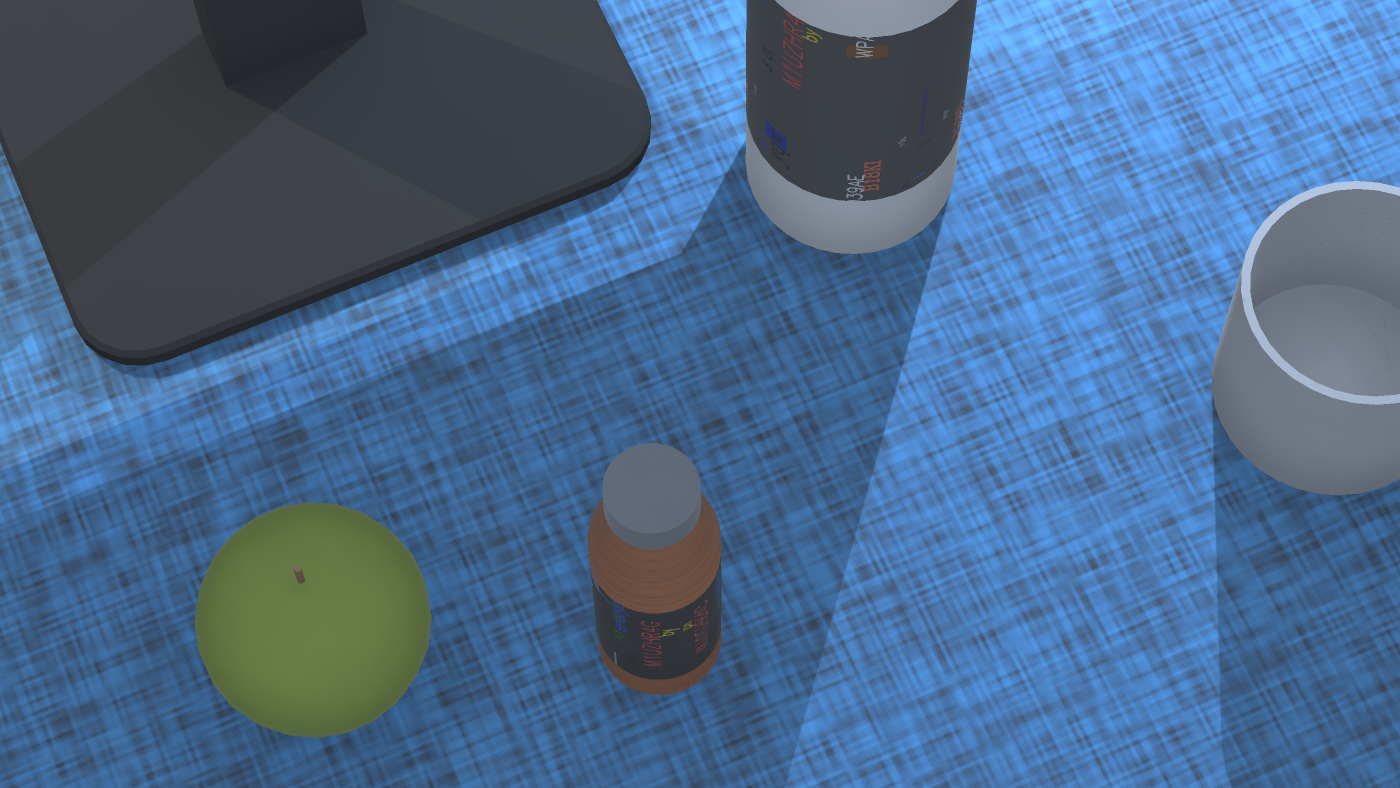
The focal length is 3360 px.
1. I'm checking: the bottle seen at (656,571) further than 690mm from the camera? Yes or no?
Yes
2. At what distance from the camera does pixel (708,659) appear (millimetres)?
Around 1122mm
3. Pixel (1078,214) from the bottle seen at (656,571), distance (millimetres)?
Around 253mm
4. What is the depth value of pixel (1078,214) (millimetres)?
Around 1205mm
5. From the camera, how far is pixel (62,4) (millimetres)?
Around 1234mm
6. What's the camera depth reading for pixel (347,578) (millimetres)?
Around 1074mm
